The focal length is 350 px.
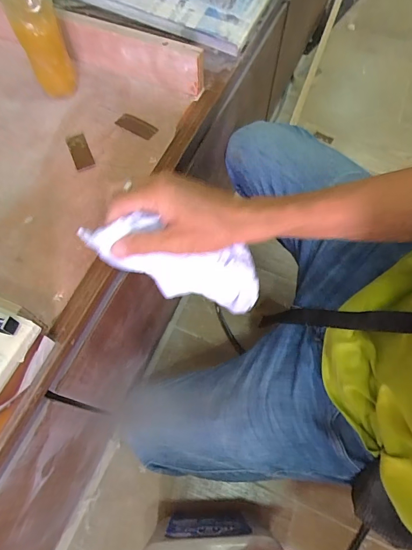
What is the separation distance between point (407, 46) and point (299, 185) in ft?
3.635

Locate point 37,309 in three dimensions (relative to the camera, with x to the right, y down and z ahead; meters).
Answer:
(-0.161, 0.033, 0.332)

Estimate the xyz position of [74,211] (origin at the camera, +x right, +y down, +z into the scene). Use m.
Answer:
(-0.147, -0.071, 0.389)

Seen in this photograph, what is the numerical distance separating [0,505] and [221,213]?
13.17 inches

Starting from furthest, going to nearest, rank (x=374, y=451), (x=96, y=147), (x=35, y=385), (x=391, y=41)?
(x=391, y=41)
(x=96, y=147)
(x=374, y=451)
(x=35, y=385)

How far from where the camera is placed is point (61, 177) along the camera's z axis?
0.406 m

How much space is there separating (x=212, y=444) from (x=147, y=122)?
43.0 cm

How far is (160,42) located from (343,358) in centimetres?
44.4

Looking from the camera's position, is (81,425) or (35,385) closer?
(35,385)

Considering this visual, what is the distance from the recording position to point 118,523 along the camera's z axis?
1.946 ft

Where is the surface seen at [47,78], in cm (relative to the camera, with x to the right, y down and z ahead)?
(-19.8, -24.4, 43.3)

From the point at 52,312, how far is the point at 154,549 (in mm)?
311

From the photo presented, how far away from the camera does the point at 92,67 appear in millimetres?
484

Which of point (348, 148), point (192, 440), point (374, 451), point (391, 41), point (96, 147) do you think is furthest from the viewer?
point (391, 41)

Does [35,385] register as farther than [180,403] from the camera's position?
No

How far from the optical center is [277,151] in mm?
540

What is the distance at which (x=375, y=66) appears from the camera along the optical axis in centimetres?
113.9

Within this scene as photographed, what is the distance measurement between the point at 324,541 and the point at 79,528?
0.410m

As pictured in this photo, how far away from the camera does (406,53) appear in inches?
46.71

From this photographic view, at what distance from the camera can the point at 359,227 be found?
335 mm

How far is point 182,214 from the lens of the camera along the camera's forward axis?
0.976 ft

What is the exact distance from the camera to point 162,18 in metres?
0.488

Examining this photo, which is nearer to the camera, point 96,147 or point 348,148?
point 96,147
